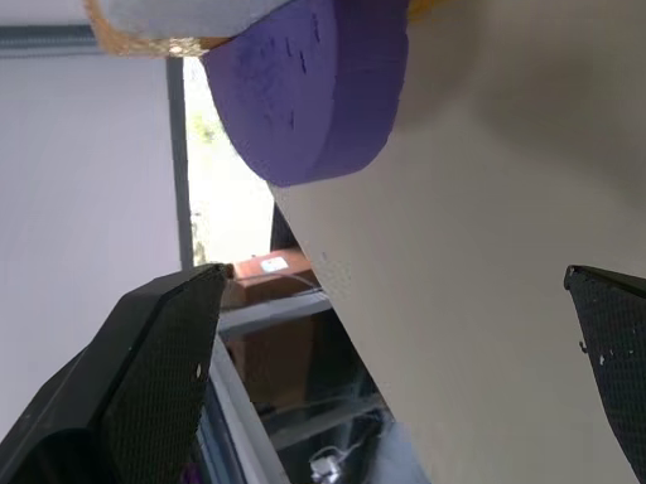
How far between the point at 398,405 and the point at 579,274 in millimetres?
192

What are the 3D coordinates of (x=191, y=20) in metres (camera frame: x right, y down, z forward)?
(-0.035, -0.058, 0.132)

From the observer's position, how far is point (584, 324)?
94mm

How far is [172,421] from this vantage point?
0.07 m

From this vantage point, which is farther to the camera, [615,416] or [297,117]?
[297,117]

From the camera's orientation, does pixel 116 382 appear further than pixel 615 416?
No

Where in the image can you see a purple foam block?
[312,83]

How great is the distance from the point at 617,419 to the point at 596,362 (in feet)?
0.04

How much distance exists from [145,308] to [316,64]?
75 millimetres

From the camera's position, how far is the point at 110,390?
61 millimetres

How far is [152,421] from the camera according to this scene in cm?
6.9

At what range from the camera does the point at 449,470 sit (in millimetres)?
238

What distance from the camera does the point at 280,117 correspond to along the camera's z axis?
14.7 centimetres

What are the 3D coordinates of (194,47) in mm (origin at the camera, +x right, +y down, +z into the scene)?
(-42, -63, 163)

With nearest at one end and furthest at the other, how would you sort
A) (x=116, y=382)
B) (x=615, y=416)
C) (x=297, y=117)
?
(x=116, y=382) → (x=615, y=416) → (x=297, y=117)

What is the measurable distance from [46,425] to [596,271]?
9.4cm

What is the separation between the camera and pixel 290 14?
123 millimetres

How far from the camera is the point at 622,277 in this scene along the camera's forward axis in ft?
0.28
